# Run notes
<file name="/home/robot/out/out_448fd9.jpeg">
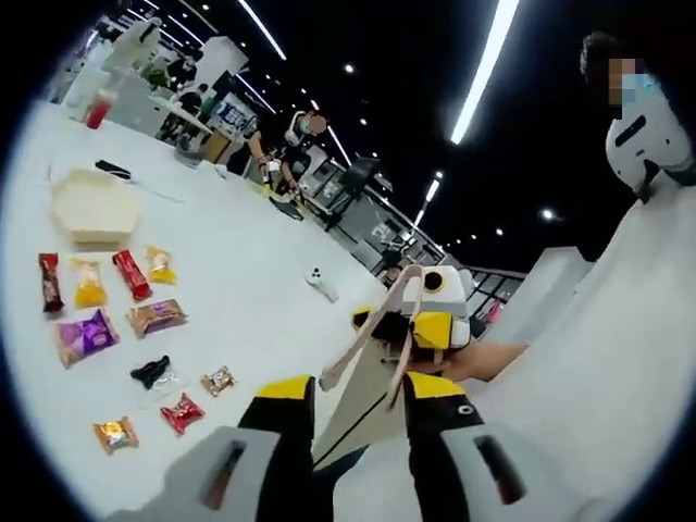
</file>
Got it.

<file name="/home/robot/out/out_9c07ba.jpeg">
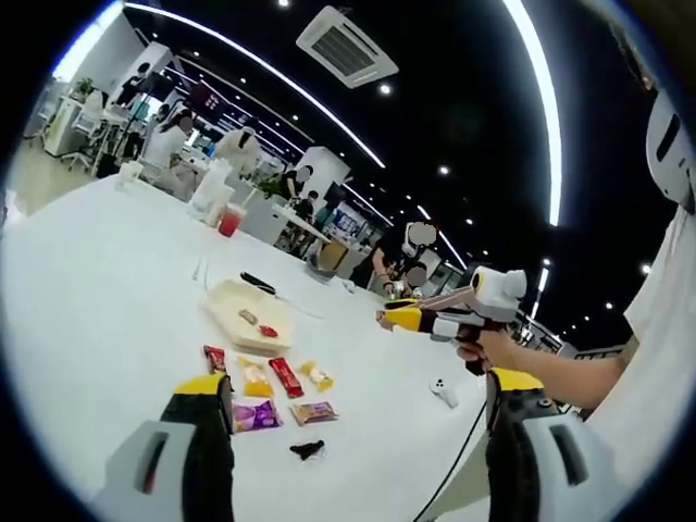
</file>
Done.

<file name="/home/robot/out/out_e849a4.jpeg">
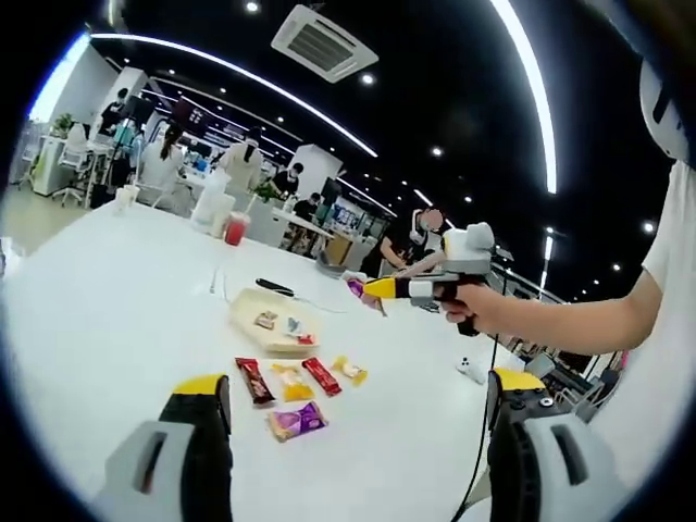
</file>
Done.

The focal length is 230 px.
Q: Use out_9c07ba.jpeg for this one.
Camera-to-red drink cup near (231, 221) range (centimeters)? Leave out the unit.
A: 79.8
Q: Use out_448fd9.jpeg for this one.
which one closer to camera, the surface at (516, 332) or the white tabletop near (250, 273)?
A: white tabletop near (250, 273)
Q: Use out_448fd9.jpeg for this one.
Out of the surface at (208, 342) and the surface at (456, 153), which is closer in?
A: surface at (208, 342)
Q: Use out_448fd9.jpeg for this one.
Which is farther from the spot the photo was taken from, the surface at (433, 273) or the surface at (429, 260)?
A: surface at (429, 260)
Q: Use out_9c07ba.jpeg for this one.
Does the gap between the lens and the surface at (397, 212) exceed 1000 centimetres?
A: no
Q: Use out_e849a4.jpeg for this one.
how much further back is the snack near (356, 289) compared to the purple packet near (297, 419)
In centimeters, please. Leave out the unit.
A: 9.3
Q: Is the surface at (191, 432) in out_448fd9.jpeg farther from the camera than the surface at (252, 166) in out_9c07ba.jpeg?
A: no
